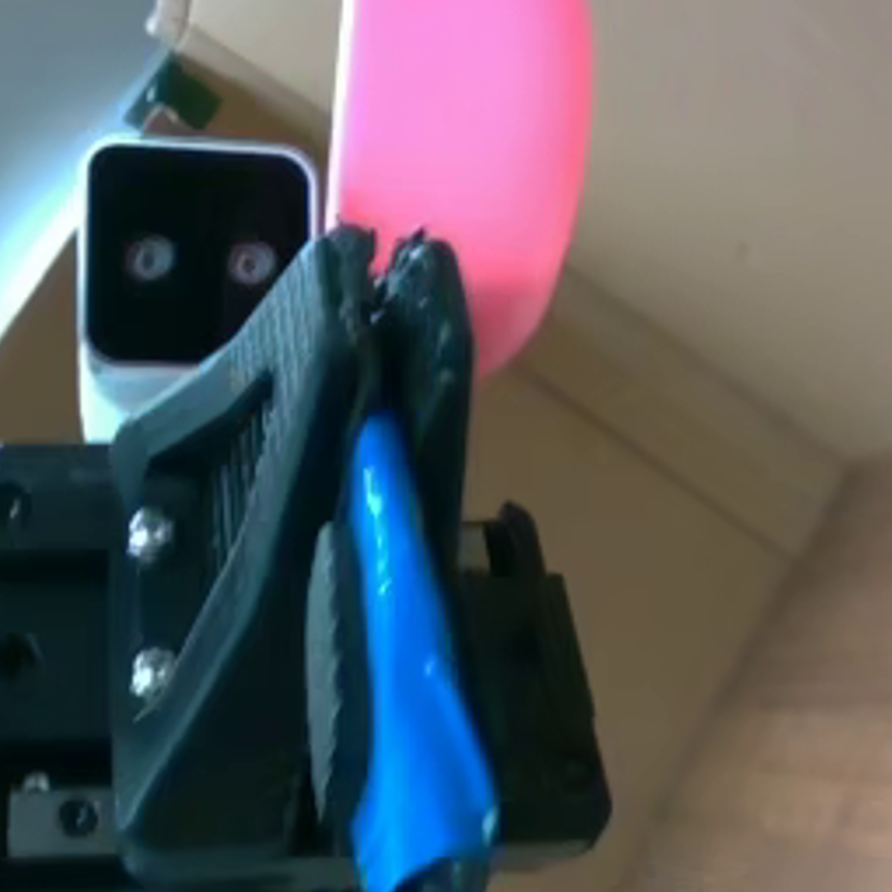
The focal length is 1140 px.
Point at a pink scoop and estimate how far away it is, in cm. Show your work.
Pixel: (463, 82)
Endpoints: (333, 126), (584, 146)
Span in pixels = sqrt((584 - 333)**2 + (146 - 126)**2) = 252 px
True span ~ 3.4 cm
Distance from the camera = focal length * true span / span in pixels = 1140 * 3.4 / 252 = 15.4 cm
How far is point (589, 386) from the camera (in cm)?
108.2
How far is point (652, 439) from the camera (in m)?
1.081
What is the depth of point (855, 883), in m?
0.736
